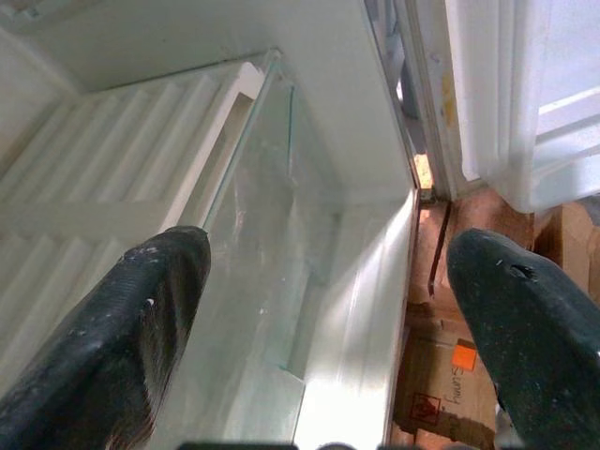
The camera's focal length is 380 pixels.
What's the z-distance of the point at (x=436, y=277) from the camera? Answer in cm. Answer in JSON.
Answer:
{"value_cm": 44.4}
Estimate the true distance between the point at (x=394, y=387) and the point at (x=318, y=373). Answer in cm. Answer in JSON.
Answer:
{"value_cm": 7.3}
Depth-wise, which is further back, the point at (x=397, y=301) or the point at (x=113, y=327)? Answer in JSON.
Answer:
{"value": "point at (x=397, y=301)"}
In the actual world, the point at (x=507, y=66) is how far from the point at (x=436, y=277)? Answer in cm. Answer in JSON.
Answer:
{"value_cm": 26.0}
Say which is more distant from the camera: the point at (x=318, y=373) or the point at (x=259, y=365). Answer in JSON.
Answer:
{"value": "point at (x=318, y=373)"}
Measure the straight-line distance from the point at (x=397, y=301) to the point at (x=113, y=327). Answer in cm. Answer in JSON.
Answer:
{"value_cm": 35.8}
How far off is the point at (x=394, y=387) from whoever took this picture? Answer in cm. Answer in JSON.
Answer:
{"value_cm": 35.2}
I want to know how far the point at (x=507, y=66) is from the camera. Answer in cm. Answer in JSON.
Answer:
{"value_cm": 24.4}
